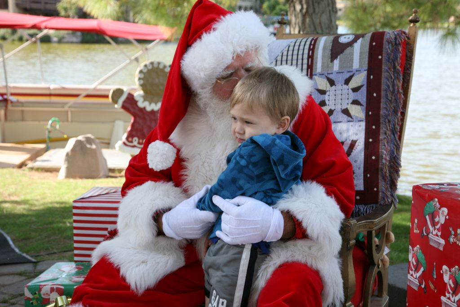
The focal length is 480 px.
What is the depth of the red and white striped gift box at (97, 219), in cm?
248.4
